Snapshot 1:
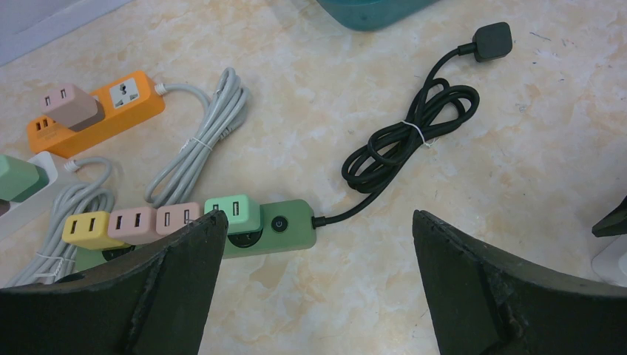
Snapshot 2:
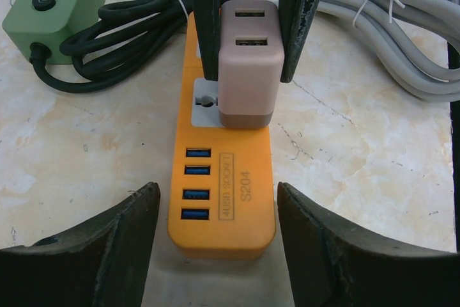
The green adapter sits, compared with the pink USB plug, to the left in the photo.
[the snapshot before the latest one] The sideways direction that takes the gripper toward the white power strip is left.
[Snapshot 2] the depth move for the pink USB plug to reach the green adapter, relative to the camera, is farther
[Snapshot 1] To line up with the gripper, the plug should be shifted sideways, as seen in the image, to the right.
